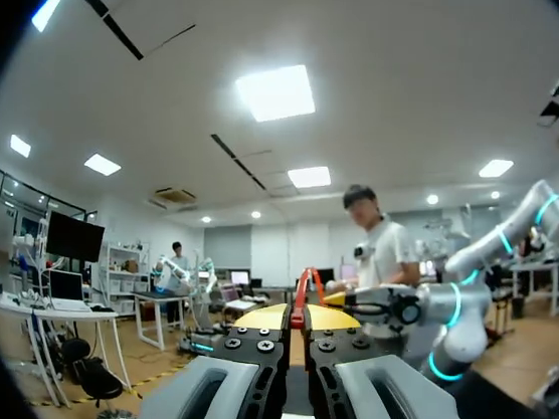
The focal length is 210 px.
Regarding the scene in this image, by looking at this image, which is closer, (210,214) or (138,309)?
(138,309)

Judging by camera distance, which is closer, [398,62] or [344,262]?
[398,62]

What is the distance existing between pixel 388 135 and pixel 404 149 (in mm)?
467

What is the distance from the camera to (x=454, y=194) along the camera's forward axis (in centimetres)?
358.7

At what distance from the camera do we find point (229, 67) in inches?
55.25

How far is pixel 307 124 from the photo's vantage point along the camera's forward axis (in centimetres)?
213.9

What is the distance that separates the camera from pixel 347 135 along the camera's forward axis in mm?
2291

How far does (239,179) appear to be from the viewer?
11.274ft

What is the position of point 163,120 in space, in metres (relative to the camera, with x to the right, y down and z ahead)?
(-1.274, -0.960, 1.914)

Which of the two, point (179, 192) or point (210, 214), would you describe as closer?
point (179, 192)

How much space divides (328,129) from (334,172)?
43.66 inches

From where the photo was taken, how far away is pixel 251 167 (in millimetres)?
3078

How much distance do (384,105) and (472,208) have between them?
4896mm

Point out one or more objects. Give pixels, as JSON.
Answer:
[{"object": "tape", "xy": [301, 298]}]

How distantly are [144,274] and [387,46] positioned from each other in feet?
17.735

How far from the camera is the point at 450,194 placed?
3.590 metres

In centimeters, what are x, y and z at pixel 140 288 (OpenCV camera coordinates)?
(-310.7, 169.2, 372.0)

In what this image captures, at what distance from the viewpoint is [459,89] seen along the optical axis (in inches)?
49.82
